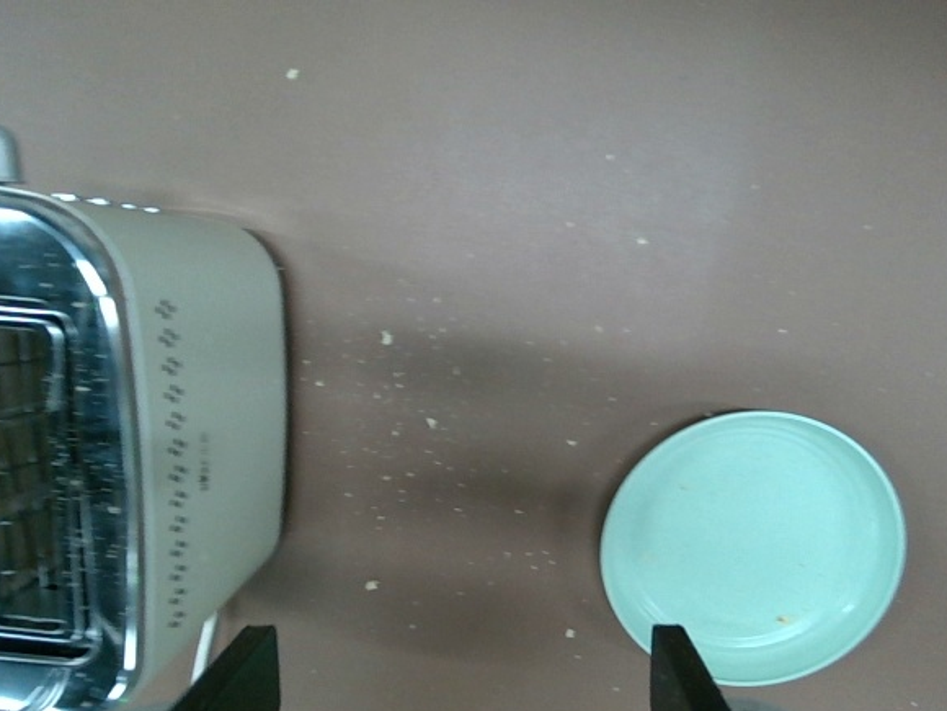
Q1. To line the gripper up with the empty mint-green plate at 753,548 along the image's horizontal axis, should it move left or right?
A1. right

Q2. The silver toaster at 190,443: which way does the empty mint-green plate at 753,548 have to move to get there, right or left?
A2. left

Q3. Would advancing the gripper 11cm along its pointing direction leave the fingertips short of the point level with the empty mint-green plate at 753,548?
A3. yes

